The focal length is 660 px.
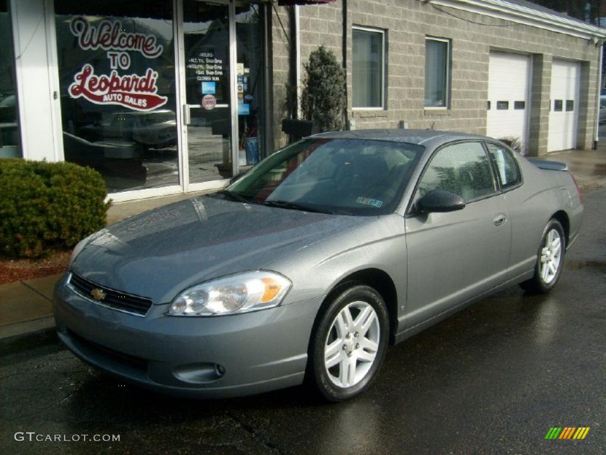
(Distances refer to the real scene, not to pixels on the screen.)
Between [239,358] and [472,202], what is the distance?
7.64 ft

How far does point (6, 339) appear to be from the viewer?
16.1ft

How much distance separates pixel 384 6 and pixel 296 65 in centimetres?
297

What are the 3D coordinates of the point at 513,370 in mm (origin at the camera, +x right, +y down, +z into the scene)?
(1370, 928, 4312)

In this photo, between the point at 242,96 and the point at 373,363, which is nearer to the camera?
the point at 373,363

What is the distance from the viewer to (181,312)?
10.9 feet

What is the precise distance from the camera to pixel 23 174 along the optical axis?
6590mm

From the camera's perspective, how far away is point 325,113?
11273 millimetres

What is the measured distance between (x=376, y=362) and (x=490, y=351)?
3.66 ft

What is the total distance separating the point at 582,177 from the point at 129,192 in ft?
32.7

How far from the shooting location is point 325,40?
38.6 ft

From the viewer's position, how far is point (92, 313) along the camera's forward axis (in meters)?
3.55

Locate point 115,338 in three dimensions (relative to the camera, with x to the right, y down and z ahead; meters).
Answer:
(-0.96, 0.57, 3.39)

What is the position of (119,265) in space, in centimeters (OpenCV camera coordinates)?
(-102, 21, 368)

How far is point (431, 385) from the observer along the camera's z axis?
4.08 m

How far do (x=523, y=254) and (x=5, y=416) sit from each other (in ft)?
12.9

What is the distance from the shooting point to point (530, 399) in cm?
388

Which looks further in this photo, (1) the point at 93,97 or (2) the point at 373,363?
(1) the point at 93,97

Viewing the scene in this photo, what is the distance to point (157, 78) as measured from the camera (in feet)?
31.5

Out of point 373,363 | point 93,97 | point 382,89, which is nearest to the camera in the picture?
point 373,363

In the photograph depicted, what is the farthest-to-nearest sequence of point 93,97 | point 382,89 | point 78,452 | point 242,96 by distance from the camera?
point 382,89 → point 242,96 → point 93,97 → point 78,452

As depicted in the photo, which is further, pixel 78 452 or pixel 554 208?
pixel 554 208

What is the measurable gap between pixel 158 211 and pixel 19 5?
15.5ft
